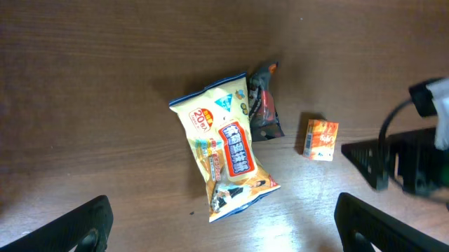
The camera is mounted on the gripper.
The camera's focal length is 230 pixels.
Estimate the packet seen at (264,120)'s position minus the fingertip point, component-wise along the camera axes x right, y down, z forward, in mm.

(66, -45, 291)

